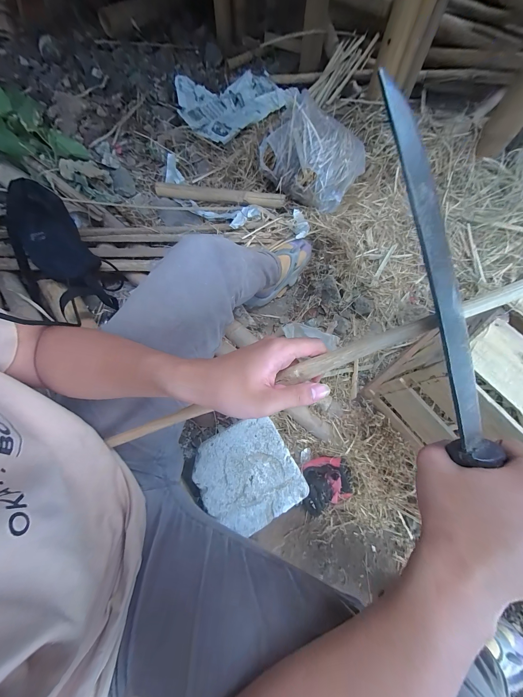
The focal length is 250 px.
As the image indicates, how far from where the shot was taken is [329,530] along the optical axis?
1.800 feet

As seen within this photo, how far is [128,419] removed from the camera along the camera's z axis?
340mm

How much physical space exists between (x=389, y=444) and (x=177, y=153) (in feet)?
4.136

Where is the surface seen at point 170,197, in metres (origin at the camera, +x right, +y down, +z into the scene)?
(-0.320, -0.531, 0.869)

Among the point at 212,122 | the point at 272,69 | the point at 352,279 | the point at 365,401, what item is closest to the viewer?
the point at 365,401

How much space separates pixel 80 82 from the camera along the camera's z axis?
1067 mm

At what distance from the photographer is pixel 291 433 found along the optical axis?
2.013 feet

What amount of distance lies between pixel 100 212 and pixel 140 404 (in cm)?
70.0

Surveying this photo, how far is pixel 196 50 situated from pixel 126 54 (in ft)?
1.112

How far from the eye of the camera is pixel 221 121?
1.022m

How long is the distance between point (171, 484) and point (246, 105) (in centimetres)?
140.0

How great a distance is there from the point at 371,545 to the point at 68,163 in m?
1.340

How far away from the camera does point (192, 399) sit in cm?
22.6

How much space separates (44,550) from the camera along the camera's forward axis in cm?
18.4

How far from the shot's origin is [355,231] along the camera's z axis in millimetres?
790

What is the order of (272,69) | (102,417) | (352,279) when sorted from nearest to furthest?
(102,417) < (352,279) < (272,69)

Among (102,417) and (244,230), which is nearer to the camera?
(102,417)

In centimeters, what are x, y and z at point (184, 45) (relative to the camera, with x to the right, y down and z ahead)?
(-39.9, -157.7, 128.6)

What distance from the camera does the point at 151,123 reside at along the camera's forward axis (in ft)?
3.406

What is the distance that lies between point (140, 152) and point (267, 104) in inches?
22.34

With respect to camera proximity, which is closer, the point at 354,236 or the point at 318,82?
the point at 354,236

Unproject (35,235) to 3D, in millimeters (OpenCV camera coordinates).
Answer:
(-564, -282, 616)

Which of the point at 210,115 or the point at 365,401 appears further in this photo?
the point at 210,115
